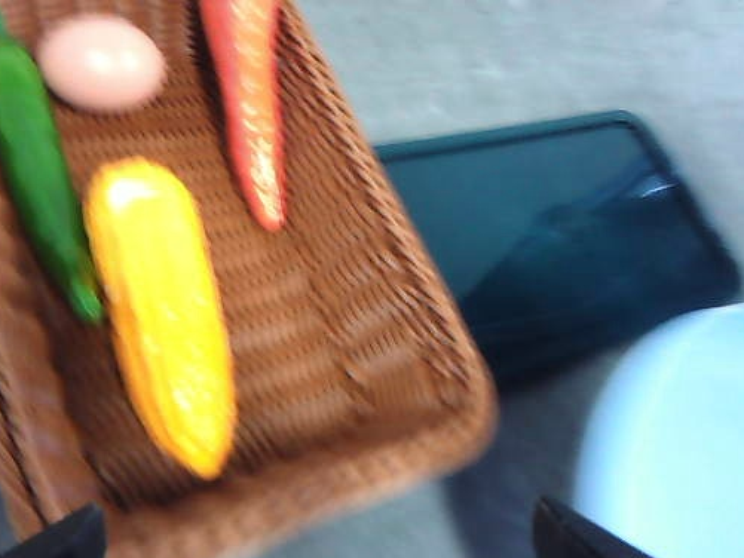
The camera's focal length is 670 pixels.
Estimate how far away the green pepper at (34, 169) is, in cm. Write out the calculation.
True size ~ 2.7 cm
Endpoints: (5, 179), (64, 160)
Size in pixels = sqrt((64 - 5)**2 + (179 - 160)**2) = 62 px
Depth = focal length * true size / size in pixels = 670 * 2.7 / 62 = 29.2 cm
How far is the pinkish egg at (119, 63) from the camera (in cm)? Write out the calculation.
True size ~ 6.1 cm
Endpoints: (39, 63), (165, 63)
Size in pixels = 165 - 39 = 126 px
Depth = focal length * true size / size in pixels = 670 * 6.1 / 126 = 32.4 cm
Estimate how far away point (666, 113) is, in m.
0.537
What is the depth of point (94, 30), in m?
0.338
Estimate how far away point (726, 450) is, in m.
0.367
